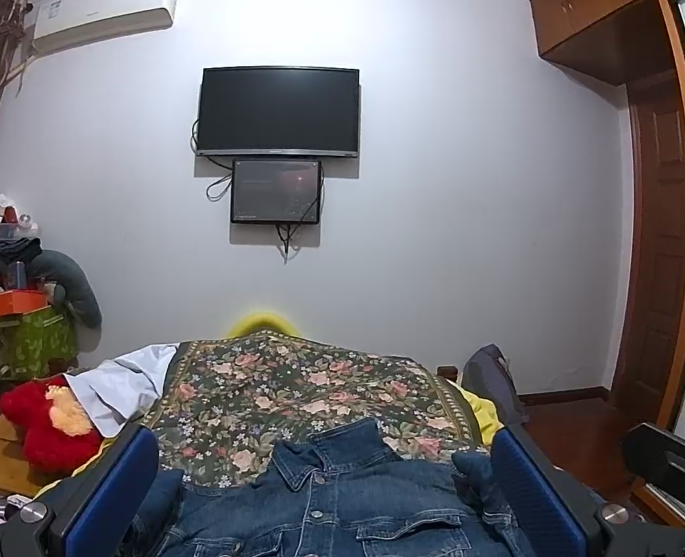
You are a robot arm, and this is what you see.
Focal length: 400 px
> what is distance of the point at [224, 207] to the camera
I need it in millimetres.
1802 mm
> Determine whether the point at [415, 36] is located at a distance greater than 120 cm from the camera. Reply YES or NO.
YES
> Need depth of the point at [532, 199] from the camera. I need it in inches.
78 in
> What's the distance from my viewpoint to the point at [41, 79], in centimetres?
157 cm
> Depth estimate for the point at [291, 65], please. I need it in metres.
1.75 m
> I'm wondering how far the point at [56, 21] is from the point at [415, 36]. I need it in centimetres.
196 cm
